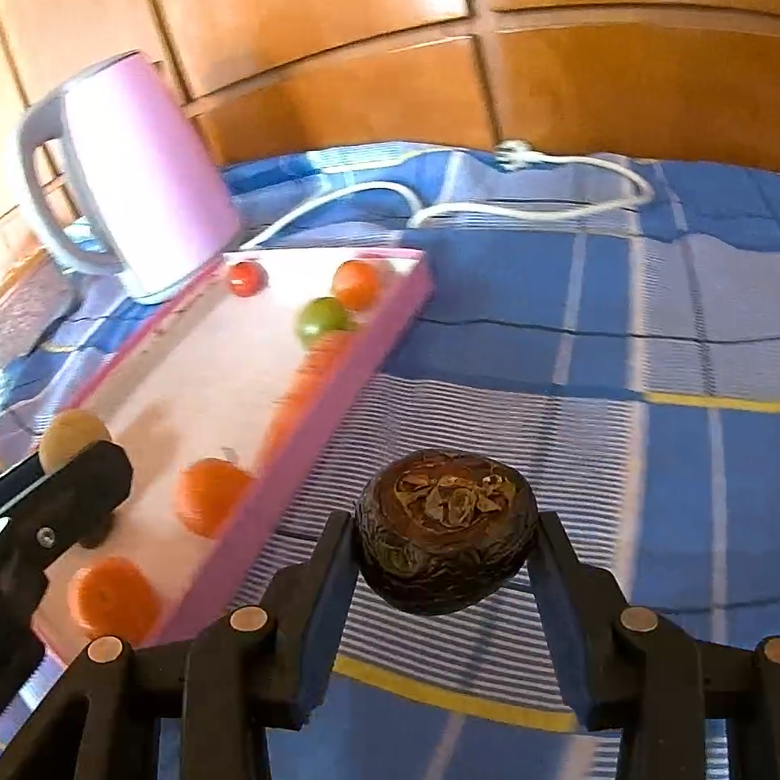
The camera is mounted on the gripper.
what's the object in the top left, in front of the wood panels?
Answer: It's a pink electric kettle with a grey handle.
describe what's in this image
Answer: A black gripper holds a dark, wrinkled, dried-looking fruit above a blue plaid cloth, with a shallow pink-sided box of produce and an electric kettle behind it on the left.
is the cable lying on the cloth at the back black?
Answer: No, the cable is white.
what is distance of the dark wrinkled fruit at [447, 539] to the camera
No need to be exact. Tell me briefly.
Answer: It's roughly 102 millimetres from the lens.
What's the dark wrinkled fruit at [447, 539]'s width? No need to be exact. Tell me briefly.
Answer: Best guess: 41 millimetres.
